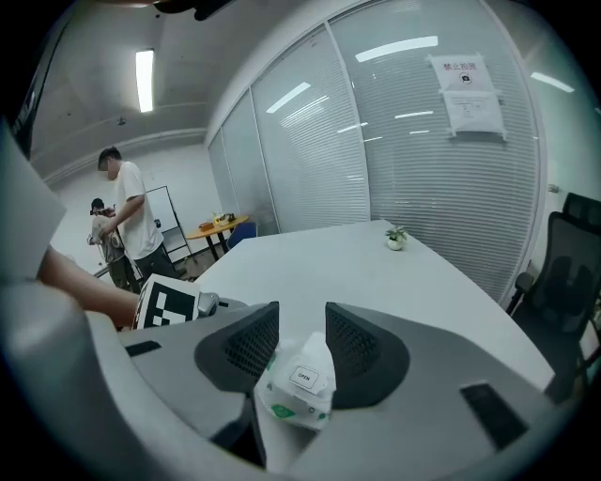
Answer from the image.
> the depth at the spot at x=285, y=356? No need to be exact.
I'd say 23 cm.
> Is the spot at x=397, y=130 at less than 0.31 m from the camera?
No
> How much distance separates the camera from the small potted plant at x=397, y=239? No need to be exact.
It's 48 cm away.
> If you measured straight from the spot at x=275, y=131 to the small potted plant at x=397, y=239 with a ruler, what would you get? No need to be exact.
I'd say 148 cm.
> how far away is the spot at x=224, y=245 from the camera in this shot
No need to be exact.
Depth: 200 cm.
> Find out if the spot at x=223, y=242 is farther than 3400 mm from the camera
No
